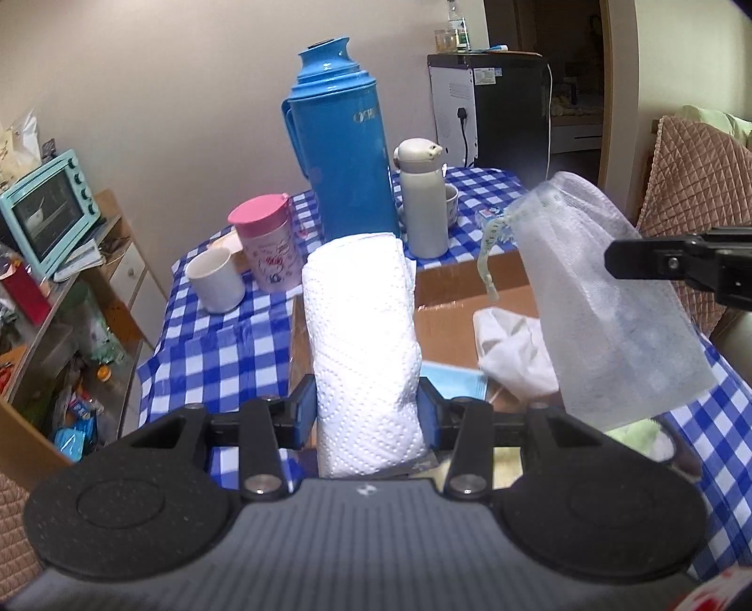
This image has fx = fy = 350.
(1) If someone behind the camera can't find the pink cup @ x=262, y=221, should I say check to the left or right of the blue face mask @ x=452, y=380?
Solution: left
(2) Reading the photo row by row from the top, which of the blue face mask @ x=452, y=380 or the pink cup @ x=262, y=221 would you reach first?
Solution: the pink cup
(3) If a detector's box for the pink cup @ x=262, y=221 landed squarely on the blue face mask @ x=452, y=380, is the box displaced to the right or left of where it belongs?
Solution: right
